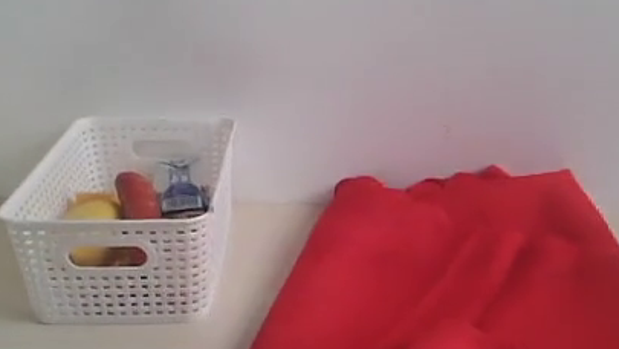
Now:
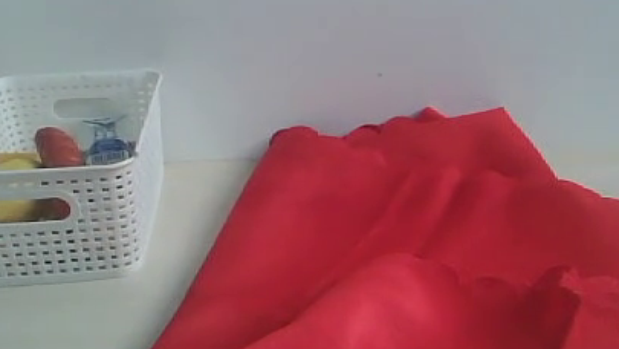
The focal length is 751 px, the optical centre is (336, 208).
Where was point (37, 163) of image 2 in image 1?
[116, 205]
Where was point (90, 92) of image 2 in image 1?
[168, 135]
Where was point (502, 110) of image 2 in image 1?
[567, 172]
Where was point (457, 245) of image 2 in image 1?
[517, 313]
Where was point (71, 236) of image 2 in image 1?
[145, 282]
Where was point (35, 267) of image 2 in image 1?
[110, 308]
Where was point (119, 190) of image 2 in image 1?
[194, 242]
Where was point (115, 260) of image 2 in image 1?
[184, 306]
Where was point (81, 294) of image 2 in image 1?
[151, 338]
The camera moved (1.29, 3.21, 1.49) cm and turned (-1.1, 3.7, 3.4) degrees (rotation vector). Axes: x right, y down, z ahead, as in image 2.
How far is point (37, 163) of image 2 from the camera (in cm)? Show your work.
Same point in image 1: (116, 205)
Lens distortion: small
With the camera's turn undone = (116, 205) rotated by (1.1, -3.7, -3.4) degrees = (62, 205)
Shift in y = 205 − 163 = 42 px
Pixels from centre = 205 − 208 = -3 px
Depth = (focal length × move down − pixels from centre × move ahead) / shift = (751 × 3.21 − (-3) × 1.49) / 42 = (2410.71 − (-4.47)) / 42 = 2415.18 / 42 = 57.5 cm
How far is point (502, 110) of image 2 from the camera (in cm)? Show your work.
Same point in image 1: (567, 172)
Lens distortion: small
With the camera's turn undone = (567, 172) rotated by (1.1, -3.7, -3.4) degrees = (512, 146)
Shift in y = 146 − 110 = 36 px
Pixels from centre = 146 − 208 = -62 px
Depth = (focal length × move down − pixels from centre × move ahead) / shift = (751 × 3.21 − (-62) × 1.49) / 36 = (2410.71 − (-92.38)) / 36 = 2503.09 / 36 = 69.5 cm
